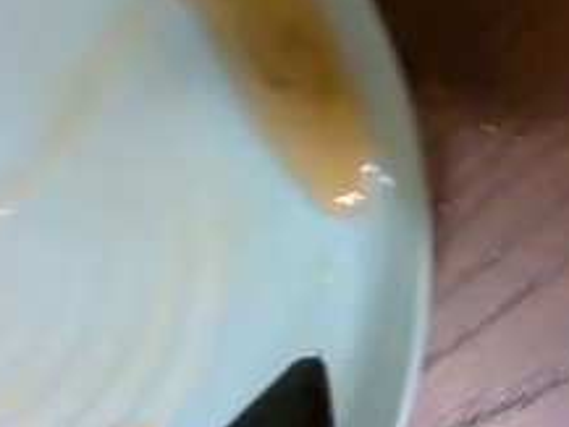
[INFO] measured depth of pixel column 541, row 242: 5.7 in
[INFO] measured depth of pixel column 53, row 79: 6.2 in
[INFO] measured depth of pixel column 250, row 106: 5.8 in
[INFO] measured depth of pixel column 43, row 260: 6.5 in
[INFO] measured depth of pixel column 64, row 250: 6.5 in
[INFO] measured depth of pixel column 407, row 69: 5.6 in
